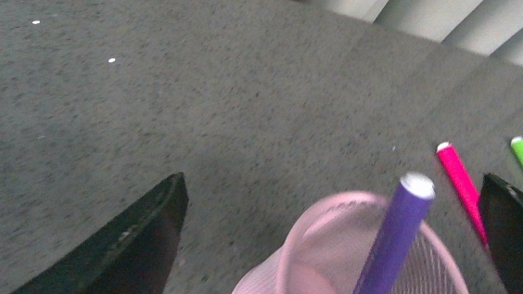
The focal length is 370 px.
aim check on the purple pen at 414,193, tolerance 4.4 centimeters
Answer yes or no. Yes.
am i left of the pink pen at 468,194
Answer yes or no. Yes.
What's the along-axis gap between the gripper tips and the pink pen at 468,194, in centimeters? Approx. 18.1 centimeters.
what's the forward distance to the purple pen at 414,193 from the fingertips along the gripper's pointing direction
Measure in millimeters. Approx. 11 millimeters.
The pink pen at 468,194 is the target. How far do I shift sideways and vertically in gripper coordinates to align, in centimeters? Right by 15.2 centimeters / down by 16.9 centimeters.
